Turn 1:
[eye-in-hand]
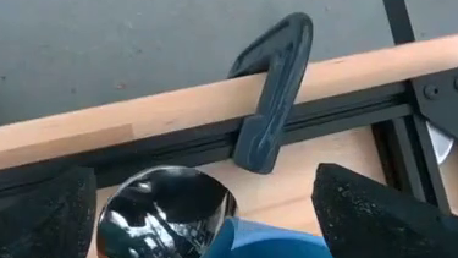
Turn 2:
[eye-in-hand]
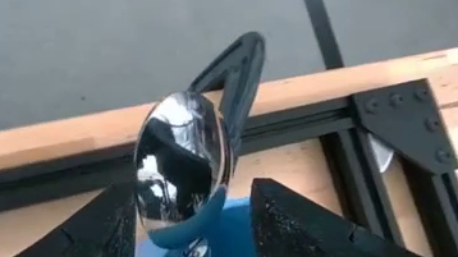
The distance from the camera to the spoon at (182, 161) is 99mm.
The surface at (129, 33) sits 1140mm from the camera.
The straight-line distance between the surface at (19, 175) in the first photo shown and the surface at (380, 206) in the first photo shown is 164mm.
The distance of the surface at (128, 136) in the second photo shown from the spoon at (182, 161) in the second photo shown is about 134mm.
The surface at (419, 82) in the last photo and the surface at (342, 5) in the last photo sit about 1236mm from each other.
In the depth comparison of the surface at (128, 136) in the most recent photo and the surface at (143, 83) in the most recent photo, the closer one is the surface at (128, 136) in the most recent photo.
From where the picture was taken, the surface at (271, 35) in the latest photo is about 1307mm away.
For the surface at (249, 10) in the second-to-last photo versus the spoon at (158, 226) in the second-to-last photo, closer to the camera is the spoon at (158, 226) in the second-to-last photo.
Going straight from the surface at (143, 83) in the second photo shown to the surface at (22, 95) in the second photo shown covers 320mm.
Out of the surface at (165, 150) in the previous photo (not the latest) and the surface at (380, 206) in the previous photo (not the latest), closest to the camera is the surface at (380, 206) in the previous photo (not the latest).
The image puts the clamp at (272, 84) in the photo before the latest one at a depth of 207mm.
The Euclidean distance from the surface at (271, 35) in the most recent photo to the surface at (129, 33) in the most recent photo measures 439mm.
